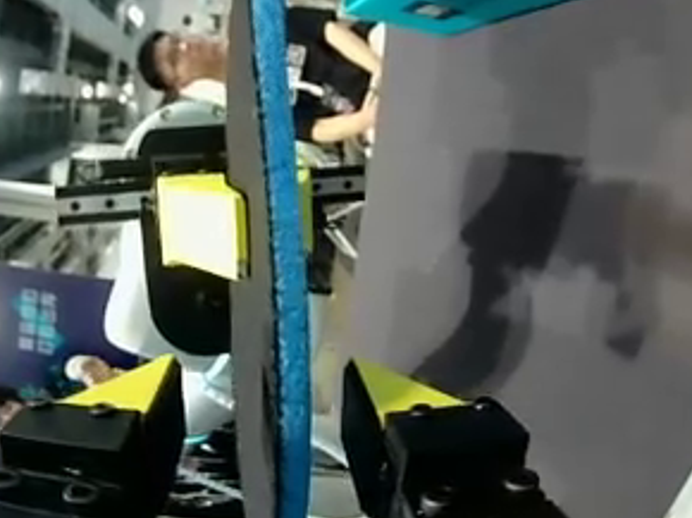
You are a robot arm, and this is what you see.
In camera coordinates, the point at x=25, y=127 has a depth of 628.4cm.
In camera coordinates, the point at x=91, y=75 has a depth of 662.1cm.
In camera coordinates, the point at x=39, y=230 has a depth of 702.0cm.
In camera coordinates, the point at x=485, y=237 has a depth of 51.8cm.
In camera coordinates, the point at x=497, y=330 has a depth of 48.6cm.
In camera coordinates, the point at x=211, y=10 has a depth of 624.5cm.
